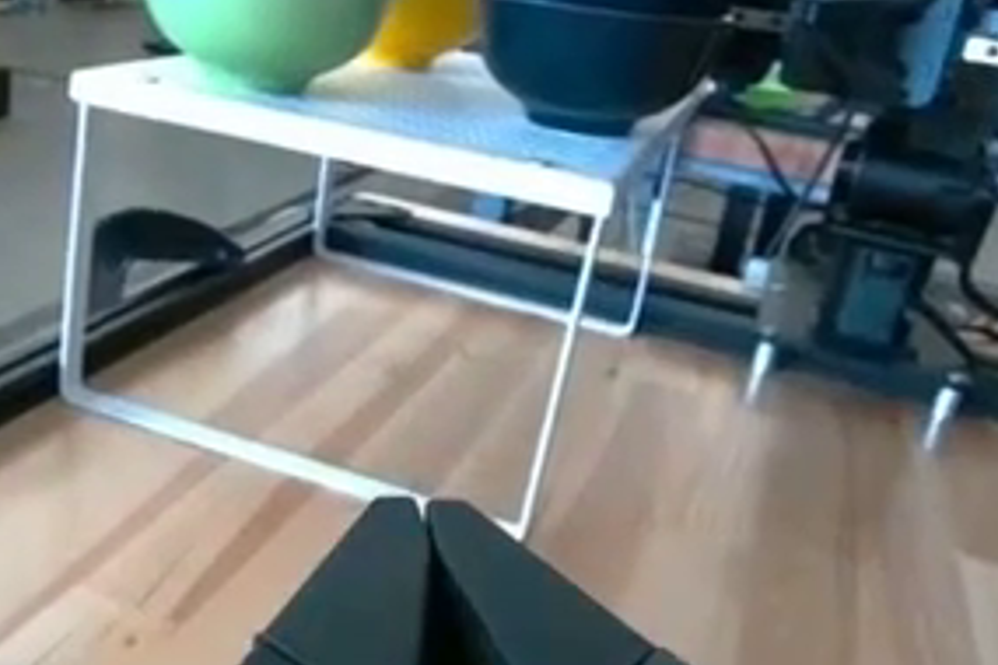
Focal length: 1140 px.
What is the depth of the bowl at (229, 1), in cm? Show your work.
True size ~ 9.3 cm
Opposite edges: (149, 9), (368, 40)
Apparent size = sqrt((368 - 149)**2 + (40 - 9)**2) = 221 px
Depth = focal length * true size / apparent size = 1140 * 9.3 / 221 = 48.0 cm
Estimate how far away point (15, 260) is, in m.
3.248
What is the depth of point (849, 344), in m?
0.708
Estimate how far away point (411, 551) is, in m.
0.092
